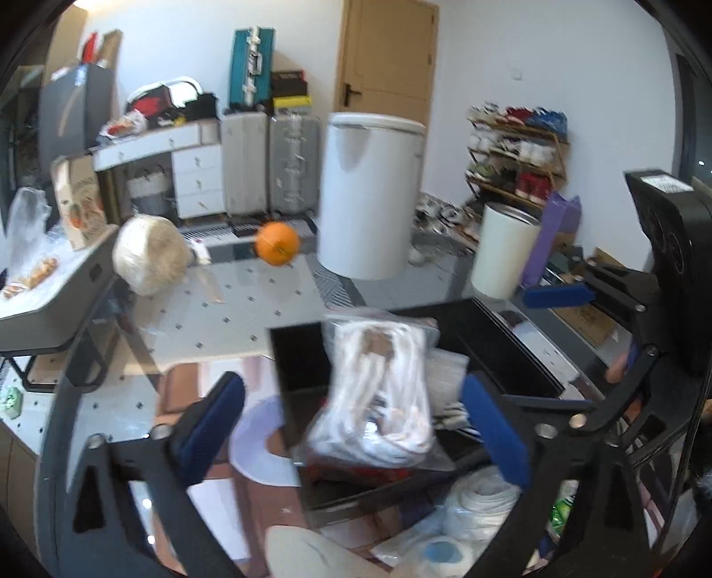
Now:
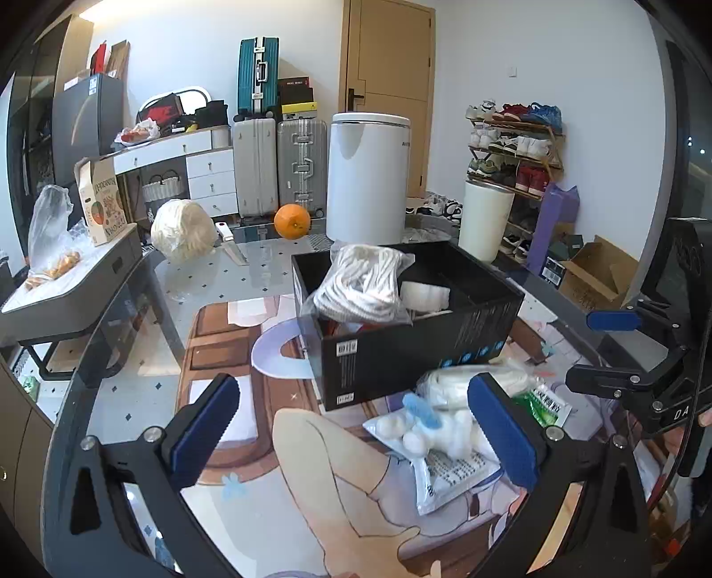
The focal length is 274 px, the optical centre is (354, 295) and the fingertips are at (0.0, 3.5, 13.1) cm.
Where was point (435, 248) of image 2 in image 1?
[457, 307]
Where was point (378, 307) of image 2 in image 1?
[408, 460]
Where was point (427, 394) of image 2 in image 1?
[446, 519]
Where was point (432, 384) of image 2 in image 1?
[452, 504]
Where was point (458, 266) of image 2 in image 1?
[477, 327]
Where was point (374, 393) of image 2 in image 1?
[383, 509]
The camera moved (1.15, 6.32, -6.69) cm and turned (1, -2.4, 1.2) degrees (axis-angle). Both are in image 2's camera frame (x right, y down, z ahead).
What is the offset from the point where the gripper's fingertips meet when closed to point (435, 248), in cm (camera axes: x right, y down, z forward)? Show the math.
Same point in image 1: (457, 307)
Lens distortion: small
Without the rotation = (457, 307) rotated by (-1, 2.4, -1.2) degrees = (471, 310)
Disparity in y = 310 - 248 = 62 px
Pixels from centre = 310 - 295 = 15 px
Depth = (focal length × move down - pixels from centre × move ahead) / disparity = (274 × 6.32 - 15 × (-6.69)) / 62 = (1731.68 - (-100.35)) / 62 = 1832.03 / 62 = 29.5 cm
Right of the camera ≈ 9.1 cm
Down from the camera ≈ -5.3 cm
From the fingertips = (right, down, depth) - fingertips = (9.1, -5.3, 29.5) - (0.0, 3.5, 13.1) = (9.1, -8.8, 16.4) cm
Between the fingers? no
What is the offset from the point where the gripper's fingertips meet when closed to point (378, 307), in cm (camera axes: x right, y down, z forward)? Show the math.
Same point in image 1: (408, 460)
Lens distortion: too large to triangulate
Depth ≈ 16.5 cm
Right of the camera = (x - centre x) × depth / focal length = (378 - 354) × 16.5 / 274 = 1.4 cm
Down from the camera = (y - centre y) × depth / focal length = (307 - 295) × 16.5 / 274 = 0.7 cm
From the fingertips = (right, down, depth) - fingertips = (1.4, 0.7, 16.5) - (0.0, 3.5, 13.1) = (1.4, -2.8, 3.4) cm
Between the fingers? no
